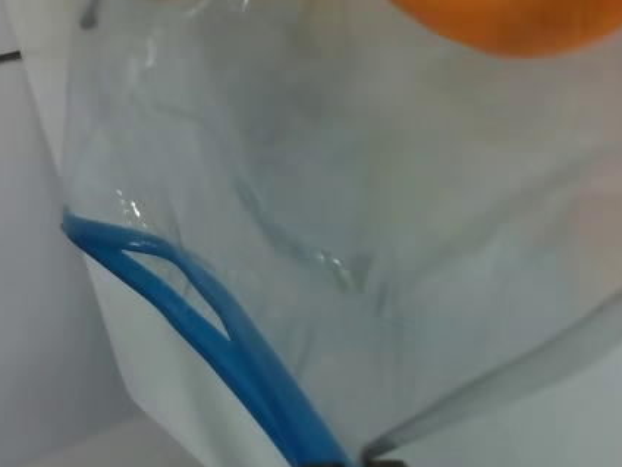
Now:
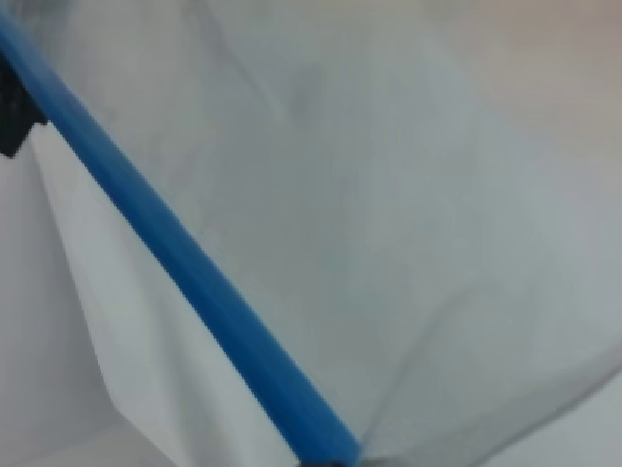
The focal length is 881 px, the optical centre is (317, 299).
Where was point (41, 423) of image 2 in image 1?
[59, 416]
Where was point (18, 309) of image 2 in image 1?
[34, 302]
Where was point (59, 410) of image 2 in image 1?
[76, 403]
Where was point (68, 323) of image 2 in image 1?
[83, 317]
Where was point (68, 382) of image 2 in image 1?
[84, 375]
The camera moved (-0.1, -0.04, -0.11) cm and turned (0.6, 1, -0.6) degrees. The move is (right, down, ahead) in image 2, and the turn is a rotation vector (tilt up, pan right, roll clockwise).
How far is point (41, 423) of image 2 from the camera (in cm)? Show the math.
In image 1: (59, 416)
Lens distortion: small
Corrected for the turn = (59, 416) rotated by (-0.6, -1, 0.6) degrees = (41, 423)
Shift in x = 41 - 41 = 0 px, too small to triangulate
Estimated depth ≈ 86.8 cm
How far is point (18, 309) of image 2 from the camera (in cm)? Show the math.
In image 1: (34, 302)
Lens distortion: small
Corrected for the turn = (34, 302) rotated by (-0.6, -1, 0.6) degrees = (17, 308)
Shift in x = 17 - 18 = -1 px, too small to triangulate
Estimated depth ≈ 78.2 cm
